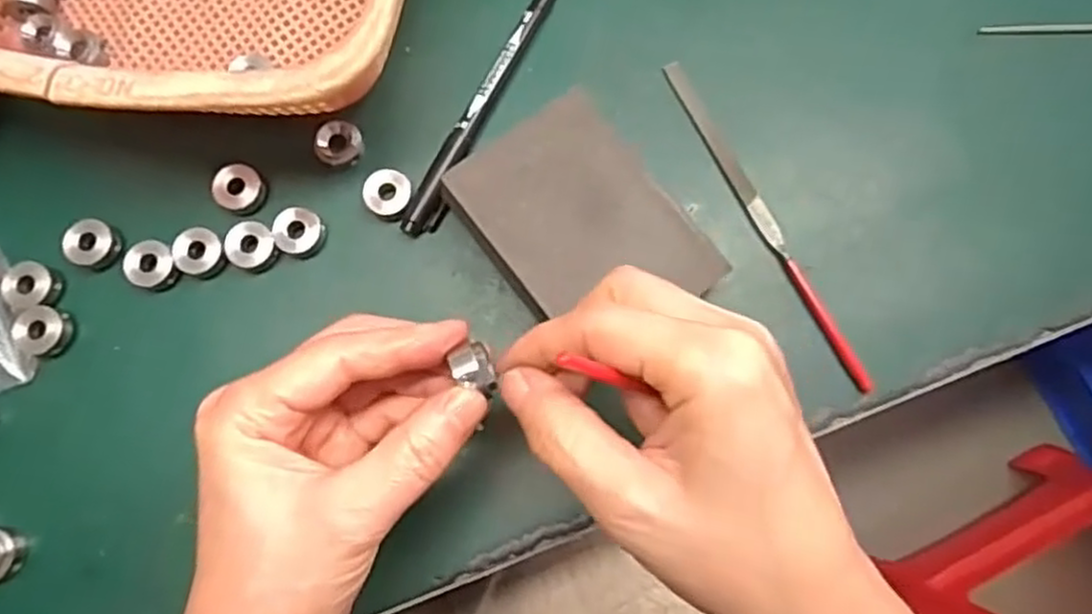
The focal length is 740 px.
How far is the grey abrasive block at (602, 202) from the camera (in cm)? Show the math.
Edge pixels: (547, 103), (707, 295)
True size ≈ 9.9 cm
Size in pixels = √((707 − 547)² + (295 − 103)²) = 250 px
Distance = focal length × true size / size in pixels = 740 × 9.9 / 250 = 29.3 cm
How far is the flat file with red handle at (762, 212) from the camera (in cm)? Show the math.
Edge pixels: (669, 64), (866, 394)
True size ≈ 16.0 cm
Size in pixels = √((866 − 669)² + (394 − 64)²) = 384 px
Distance = focal length × true size / size in pixels = 740 × 16.0 / 384 = 30.8 cm
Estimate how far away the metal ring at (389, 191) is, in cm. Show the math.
Edge pixels: (388, 168), (388, 220)
True size ≈ 2.2 cm
Size in pixels = 220 − 168 = 52 px
Distance = focal length × true size / size in pixels = 740 × 2.2 / 52 = 31.3 cm
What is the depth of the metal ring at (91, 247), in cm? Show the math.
Edge pixels: (60, 244), (122, 244)
True size ≈ 2.6 cm
Size in pixels = 122 − 60 = 62 px
Distance = focal length × true size / size in pixels = 740 × 2.6 / 62 = 31.0 cm
